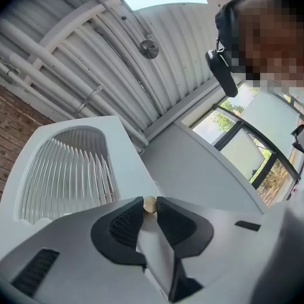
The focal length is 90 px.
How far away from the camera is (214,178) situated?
95.6 cm

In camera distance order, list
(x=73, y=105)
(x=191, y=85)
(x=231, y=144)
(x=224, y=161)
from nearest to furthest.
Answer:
(x=73, y=105), (x=224, y=161), (x=231, y=144), (x=191, y=85)

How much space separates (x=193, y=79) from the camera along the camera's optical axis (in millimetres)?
1342

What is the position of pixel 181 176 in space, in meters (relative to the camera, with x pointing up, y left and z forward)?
(-0.334, -0.390, 1.141)

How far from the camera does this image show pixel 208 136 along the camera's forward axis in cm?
151.4

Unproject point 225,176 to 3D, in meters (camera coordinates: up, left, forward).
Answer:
(-0.296, -0.896, 0.900)

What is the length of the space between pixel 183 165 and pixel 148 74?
1370 mm

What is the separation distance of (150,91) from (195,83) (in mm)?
1022

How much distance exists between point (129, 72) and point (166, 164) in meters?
1.38

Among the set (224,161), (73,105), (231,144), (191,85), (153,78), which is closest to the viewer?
(73,105)

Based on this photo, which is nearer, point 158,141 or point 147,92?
point 147,92

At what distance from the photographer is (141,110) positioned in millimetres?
1390

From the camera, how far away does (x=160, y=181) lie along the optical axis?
1.24m

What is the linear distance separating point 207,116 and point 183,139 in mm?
943

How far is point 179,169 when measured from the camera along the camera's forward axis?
119.2cm

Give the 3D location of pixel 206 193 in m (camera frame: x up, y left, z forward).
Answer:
(-0.494, -0.646, 0.923)

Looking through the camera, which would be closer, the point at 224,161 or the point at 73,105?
the point at 73,105

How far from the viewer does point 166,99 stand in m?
1.45

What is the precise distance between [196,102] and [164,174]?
147.3 centimetres

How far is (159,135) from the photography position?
5.248 feet

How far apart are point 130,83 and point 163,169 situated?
129.5 centimetres

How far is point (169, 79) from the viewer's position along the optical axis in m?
1.21
